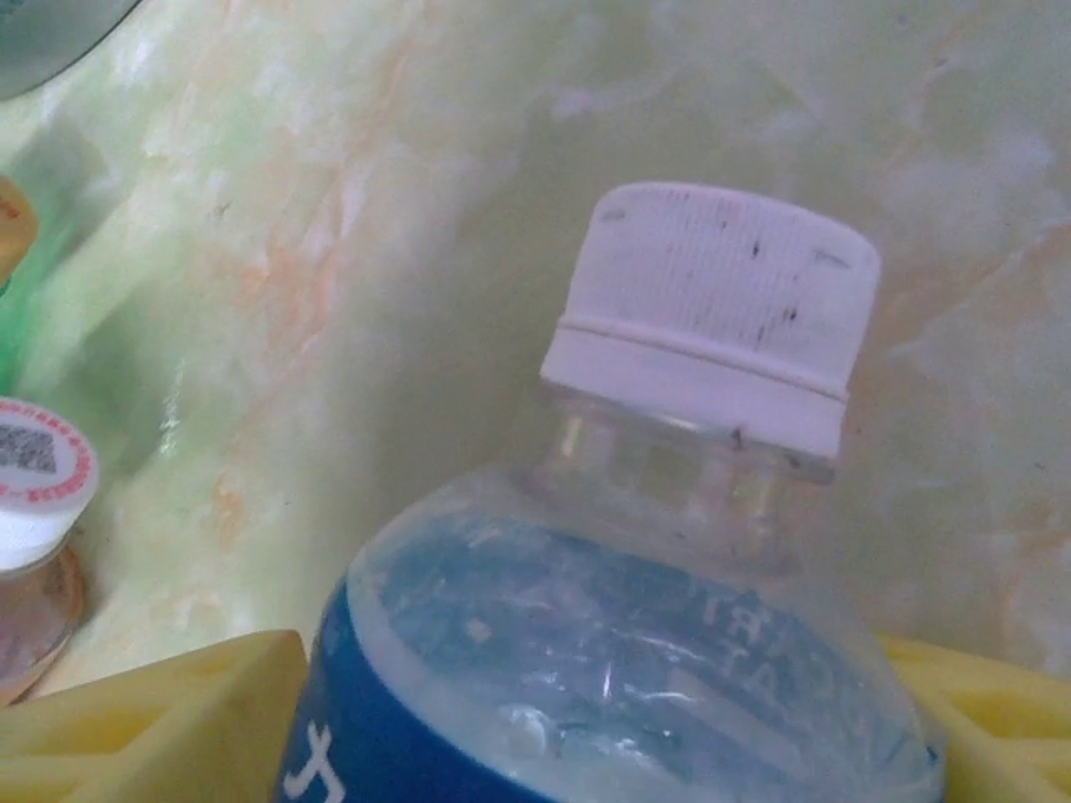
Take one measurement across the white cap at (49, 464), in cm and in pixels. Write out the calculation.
Actual span ≈ 2.7 cm
Edge pixels: (49, 412), (49, 552)
Apparent span = 552 - 412 = 140 px
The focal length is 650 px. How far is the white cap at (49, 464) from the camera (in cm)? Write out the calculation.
Depth = focal length × actual span / apparent span = 650 × 2.7 / 140 = 12.5 cm
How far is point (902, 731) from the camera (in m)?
0.063
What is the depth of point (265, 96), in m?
0.140
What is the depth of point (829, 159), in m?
0.096
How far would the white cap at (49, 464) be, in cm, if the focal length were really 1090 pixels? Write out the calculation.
Depth = focal length × actual span / apparent span = 1090 × 2.7 / 140 = 21.0 cm
